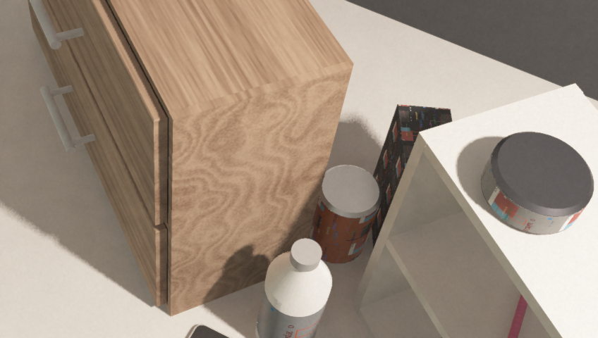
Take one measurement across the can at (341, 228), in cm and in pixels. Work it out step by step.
True size ≈ 12.4 cm
Opposite edges: (332, 263), (358, 167)
Apparent size = sqrt((358 - 332)^2 + (263 - 167)^2) = 99 px
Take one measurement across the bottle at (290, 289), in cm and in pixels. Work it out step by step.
True size ≈ 6.4 cm
Opposite edges: (264, 284), (327, 297)
Apparent size = sqrt((327 - 264)^2 + (297 - 284)^2) = 64 px
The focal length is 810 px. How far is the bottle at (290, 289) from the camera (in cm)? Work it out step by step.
Distance from the camera = focal length * true size / apparent size = 810 * 6.4 / 64 = 81.0 cm
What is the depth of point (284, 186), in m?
0.809
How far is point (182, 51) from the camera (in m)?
0.690
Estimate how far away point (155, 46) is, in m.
0.690
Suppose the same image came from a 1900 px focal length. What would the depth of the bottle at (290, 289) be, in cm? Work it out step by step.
Distance from the camera = focal length * true size / apparent size = 1900 * 6.4 / 64 = 190.0 cm
